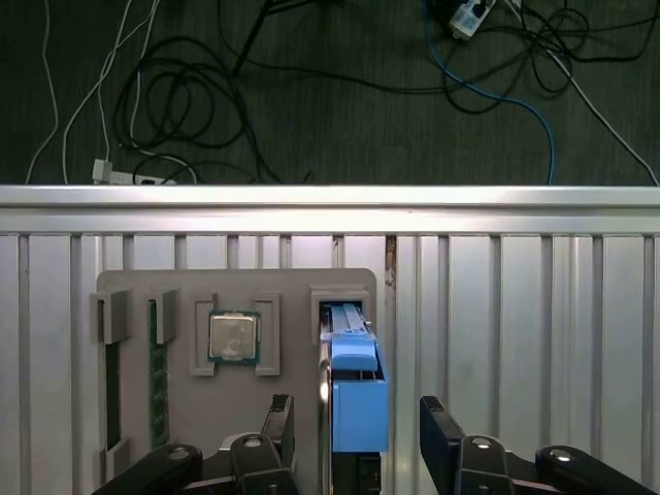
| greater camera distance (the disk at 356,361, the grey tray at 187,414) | The grey tray. |
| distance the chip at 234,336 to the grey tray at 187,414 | 74 mm. |
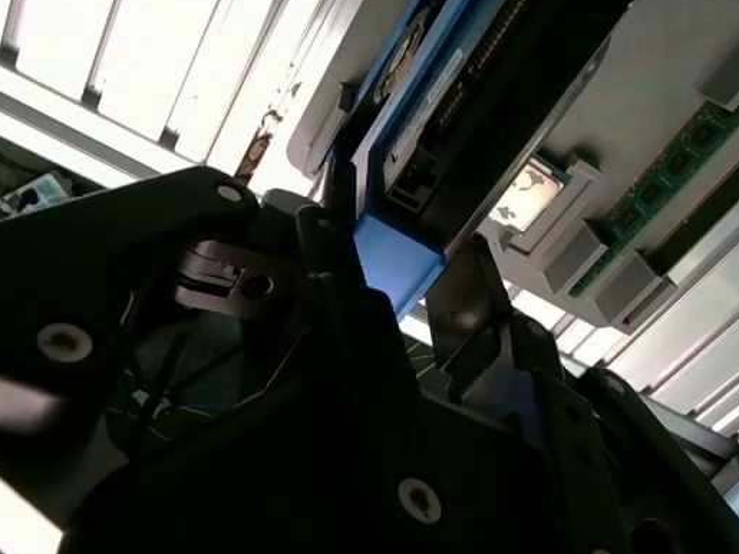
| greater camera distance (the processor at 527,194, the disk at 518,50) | The processor. |
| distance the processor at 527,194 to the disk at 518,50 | 169 mm. |
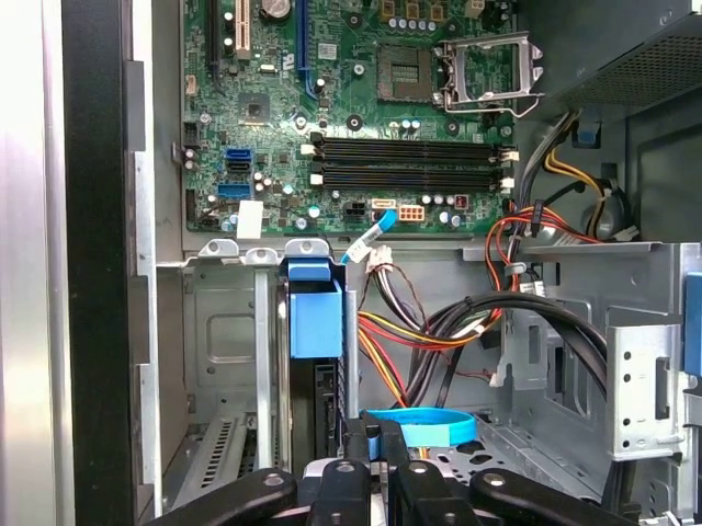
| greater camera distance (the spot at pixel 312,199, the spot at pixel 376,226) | The spot at pixel 312,199. |
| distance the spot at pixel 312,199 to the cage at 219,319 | 112 mm. |
